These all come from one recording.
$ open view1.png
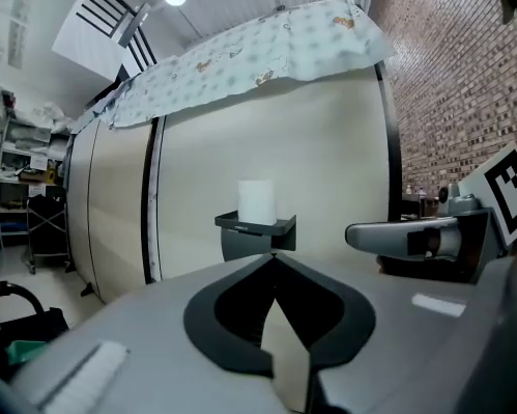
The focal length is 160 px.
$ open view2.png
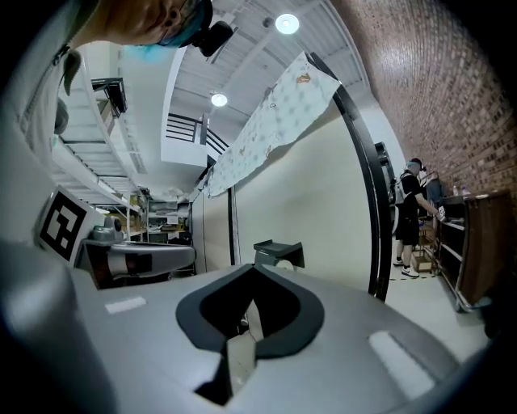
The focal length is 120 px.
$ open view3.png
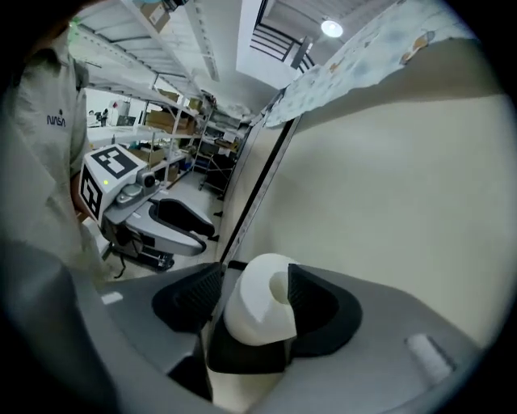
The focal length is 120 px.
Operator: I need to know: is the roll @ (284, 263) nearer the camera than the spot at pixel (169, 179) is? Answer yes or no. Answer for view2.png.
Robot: yes
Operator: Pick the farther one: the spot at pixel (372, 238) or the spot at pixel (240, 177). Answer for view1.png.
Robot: spot at pixel (240, 177)
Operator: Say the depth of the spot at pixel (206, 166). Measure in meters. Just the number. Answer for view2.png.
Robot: 2.754
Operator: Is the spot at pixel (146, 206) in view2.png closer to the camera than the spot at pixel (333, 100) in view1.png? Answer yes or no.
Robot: no
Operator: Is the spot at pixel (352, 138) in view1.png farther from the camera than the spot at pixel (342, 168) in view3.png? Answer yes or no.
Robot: yes
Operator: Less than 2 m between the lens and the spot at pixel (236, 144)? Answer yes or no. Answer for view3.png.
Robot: no
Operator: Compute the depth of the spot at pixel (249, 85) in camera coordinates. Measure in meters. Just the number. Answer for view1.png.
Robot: 0.383
